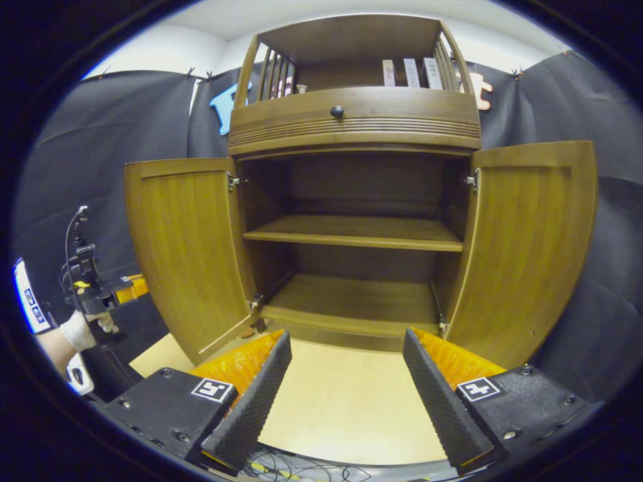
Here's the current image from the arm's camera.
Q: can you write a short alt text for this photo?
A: a fisheye view of an open gripper in front of a wooden piece of furniture against dark curtains.
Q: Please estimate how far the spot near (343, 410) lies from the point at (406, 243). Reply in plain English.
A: Best guess: 46.6 centimetres.
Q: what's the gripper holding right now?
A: nothing, it's empty
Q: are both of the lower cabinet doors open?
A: yes, both doors are swung open.
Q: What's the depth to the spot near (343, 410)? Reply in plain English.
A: I'd say 37.3 centimetres.
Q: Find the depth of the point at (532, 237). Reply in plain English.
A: Its depth is about 18.6 centimetres.
